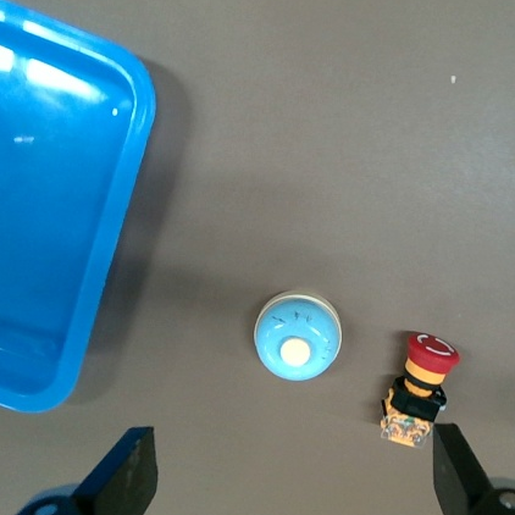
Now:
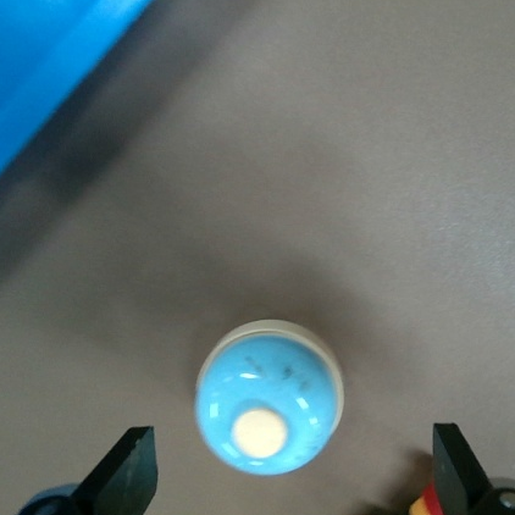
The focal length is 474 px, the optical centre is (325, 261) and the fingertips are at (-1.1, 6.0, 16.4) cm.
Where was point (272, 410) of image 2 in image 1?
[296, 338]
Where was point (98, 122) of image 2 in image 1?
[135, 237]
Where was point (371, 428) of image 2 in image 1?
[365, 331]
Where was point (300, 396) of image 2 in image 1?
[308, 324]
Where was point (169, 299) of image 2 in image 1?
[219, 306]
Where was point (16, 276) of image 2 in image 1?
[131, 334]
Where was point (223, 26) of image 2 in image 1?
[182, 145]
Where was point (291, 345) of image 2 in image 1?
[294, 301]
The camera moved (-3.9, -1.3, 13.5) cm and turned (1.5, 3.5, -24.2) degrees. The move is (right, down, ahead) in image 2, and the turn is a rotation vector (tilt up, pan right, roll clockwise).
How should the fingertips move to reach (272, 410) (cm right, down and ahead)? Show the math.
Same point in image 1: (296, 338)
Lens distortion: small
Corrected for the turn = (296, 338) rotated by (-1.5, -3.5, 24.2) degrees = (235, 326)
Shift in y = 326 - 410 = -84 px
Pixels from centre = 326 - 261 = 65 px
Depth = (focal length * move down - pixels from centre * move ahead) / shift = (474 * (-1.3) - 65 * 13.5) / (-84) = (-616.2 - 877.5) / (-84) = -1493.7 / (-84) = 17.8 cm
Right of the camera = (x - centre x) * depth / focal length = (272 - 325) * 17.8 / 474 = -2.0 cm
Down from the camera = (y - centre y) * depth / focal length = (410 - 261) * 17.8 / 474 = 5.6 cm
Offset = (right, down, depth) - fingertips = (-2.0, 5.6, 17.8) - (-1.1, 6.0, 16.4) = (-0.9, -0.4, 1.4) cm
Between the fingers? maybe
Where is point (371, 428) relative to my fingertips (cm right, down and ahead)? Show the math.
Same point in image 1: (365, 331)
Lens distortion: small
Corrected for the turn = (365, 331) rotated by (-1.5, -3.5, 24.2) degrees = (302, 348)
Shift in y = 348 - 428 = -80 px
Pixels from centre = 348 - 261 = 87 px
Depth = (focal length * move down - pixels from centre * move ahead) / shift = (474 * (-1.3) - 87 * 13.5) / (-80) = (-616.2 - 1174.5) / (-80) = -1790.7 / (-80) = 22.4 cm
Right of the camera = (x - centre x) * depth / focal length = (371 - 325) * 22.4 / 474 = 2.2 cm
Down from the camera = (y - centre y) * depth / focal length = (428 - 261) * 22.4 / 474 = 7.9 cm
Offset = (right, down, depth) - fingertips = (2.2, 7.9, 22.4) - (-1.1, 6.0, 16.4) = (3.3, 1.9, 6.0) cm
Between the fingers? no
